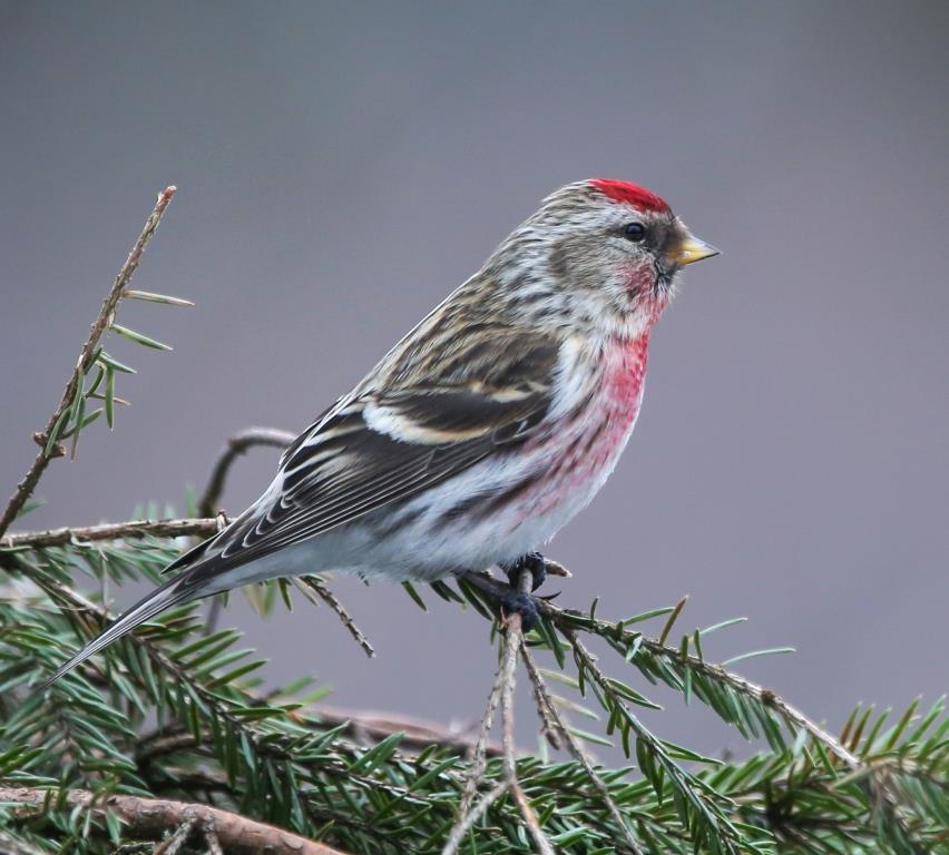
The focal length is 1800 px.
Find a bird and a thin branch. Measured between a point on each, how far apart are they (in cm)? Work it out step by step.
Bird: at (467, 418), depth ≈ 29.9 cm
Thin branch: at (705, 669), depth ≈ 23.4 cm
Offset across the image ≈ 4.5 cm
Depth offset = 29.9 − 23.4 = 6.5 cm
Straight-line distance = √(offset across the image² + depth offset²) = √(4.5² + 6.5²) = 7.9 cm
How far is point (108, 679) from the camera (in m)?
0.241
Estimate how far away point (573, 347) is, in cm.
31.2
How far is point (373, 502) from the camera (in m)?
0.289
